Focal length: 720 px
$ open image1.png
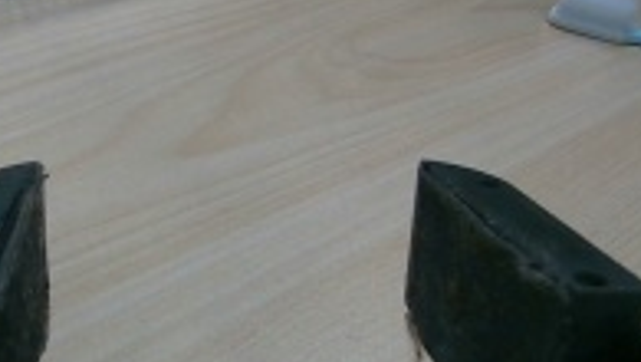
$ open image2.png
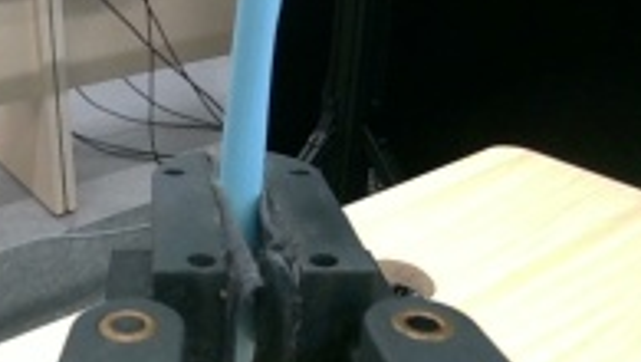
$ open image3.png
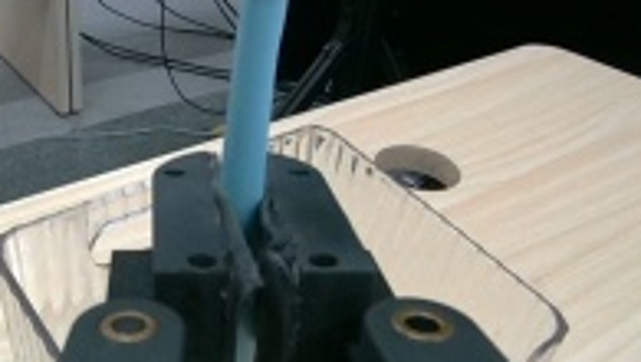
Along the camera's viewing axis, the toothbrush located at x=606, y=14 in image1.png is 303 millimetres out.
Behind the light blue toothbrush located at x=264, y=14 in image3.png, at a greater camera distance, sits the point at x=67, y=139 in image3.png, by 1724 millimetres.
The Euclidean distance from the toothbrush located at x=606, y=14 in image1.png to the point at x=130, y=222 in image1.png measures 217 millimetres.
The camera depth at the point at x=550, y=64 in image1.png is 280 millimetres.
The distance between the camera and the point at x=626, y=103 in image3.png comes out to 556 millimetres.
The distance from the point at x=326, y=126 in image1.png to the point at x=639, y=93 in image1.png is 121 millimetres.
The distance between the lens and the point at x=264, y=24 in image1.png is 261 millimetres.
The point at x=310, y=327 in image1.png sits 161 millimetres from the camera.
